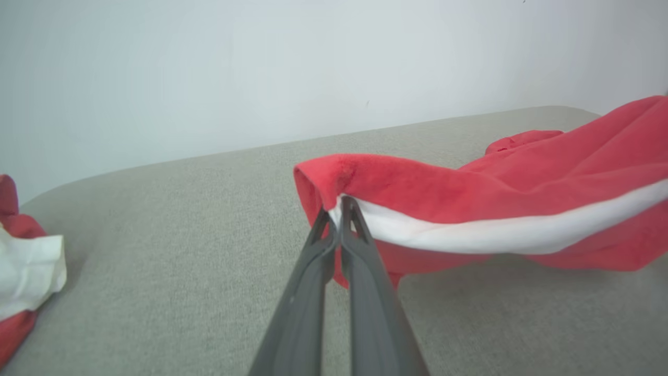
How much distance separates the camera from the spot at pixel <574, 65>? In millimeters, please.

Looks like 671 millimeters.

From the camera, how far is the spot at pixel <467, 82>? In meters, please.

The depth is 0.617 meters.

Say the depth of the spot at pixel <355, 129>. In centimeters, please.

The depth is 60.3 centimeters.

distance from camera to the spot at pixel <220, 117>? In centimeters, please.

Roughly 51.0 centimeters.

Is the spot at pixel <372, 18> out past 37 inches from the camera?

no

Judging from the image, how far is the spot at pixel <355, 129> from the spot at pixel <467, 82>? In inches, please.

12.3 inches

